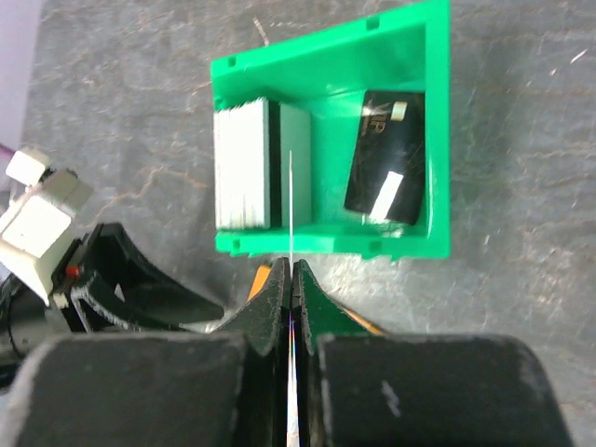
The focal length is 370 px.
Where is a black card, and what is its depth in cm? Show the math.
Location: (386, 168)
Endpoints: (379, 222), (403, 93)
Apparent size = sqrt((403 - 379)^2 + (222 - 93)^2) = 131 px
True size: about 9.0 cm
Depth = focal length * true size / apparent size = 370 * 9.0 / 131 = 25.4 cm
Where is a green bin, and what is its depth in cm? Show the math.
Location: (326, 56)
Endpoints: (330, 28), (331, 253)
Apparent size = sqrt((331 - 330)^2 + (253 - 28)^2) = 225 px
True size: about 11.7 cm
Depth = focal length * true size / apparent size = 370 * 11.7 / 225 = 19.2 cm
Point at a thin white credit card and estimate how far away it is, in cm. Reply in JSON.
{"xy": [291, 199], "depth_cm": 24.9}
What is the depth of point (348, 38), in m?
0.184
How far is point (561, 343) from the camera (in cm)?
21.4
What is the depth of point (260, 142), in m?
0.241
